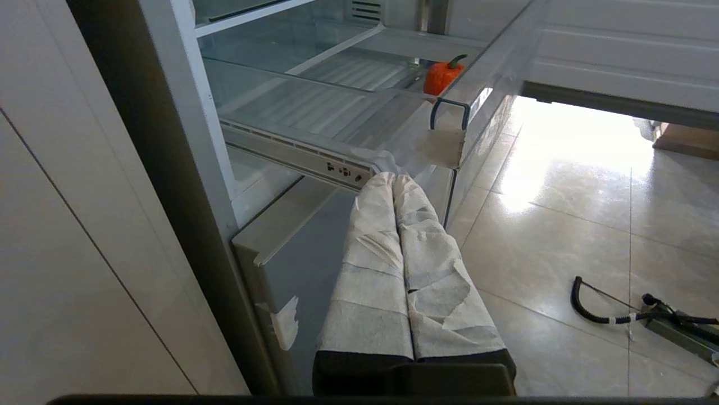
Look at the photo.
**Question:** Please report the distance between the lens and the point at x=137, y=76.
a) 19.7 cm
b) 29.8 cm
**Answer:** b)

